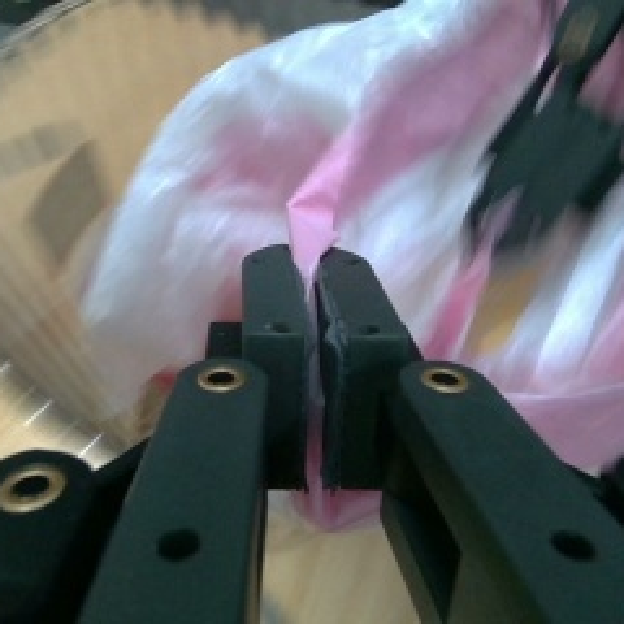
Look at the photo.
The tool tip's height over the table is 28.0 centimetres.
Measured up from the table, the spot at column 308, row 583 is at 0.0 centimetres.
